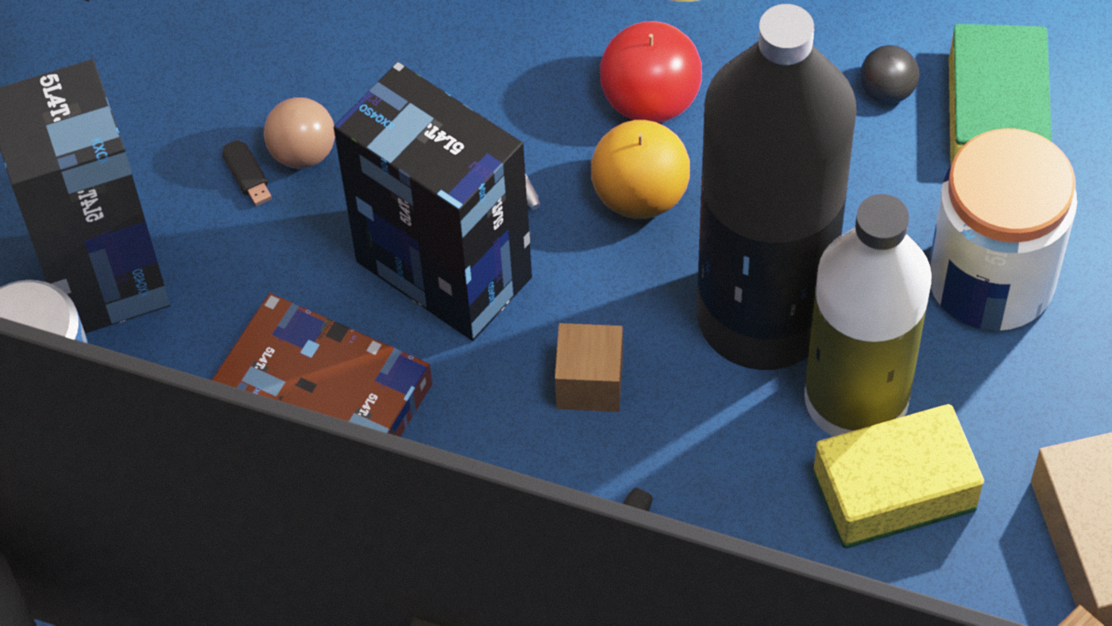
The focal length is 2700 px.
- Measure the straight-line distance from the block near column 588, row 367 to the ball near column 299, row 133.
A. 0.26 m
B. 0.42 m
- A
- Tell me the distance between the bottle near column 770, row 191 and the point at column 1059, row 474.
A. 0.26 m
B. 0.46 m
- A
- I'd like the distance from the camera to the block near column 588, row 367.
A. 0.84 m
B. 1.70 m
- B
- Tell me the distance from the camera to the point at column 938, row 136.
A. 0.88 m
B. 1.83 m
C. 3.82 m
- B
- Any idea how far the point at column 698, row 519 is from the point at column 288, row 129?
A. 0.57 m
B. 0.85 m
C. 0.38 m
D. 1.26 m
- C
- Calculate the distance from the point at column 651, row 602 to the point at column 640, row 547.
A. 0.08 m
B. 0.04 m
C. 0.05 m
D. 0.12 m
- C
- Checking: how far is the point at column 938, row 136 from the point at column 852, row 216?
A. 0.09 m
B. 0.18 m
- A
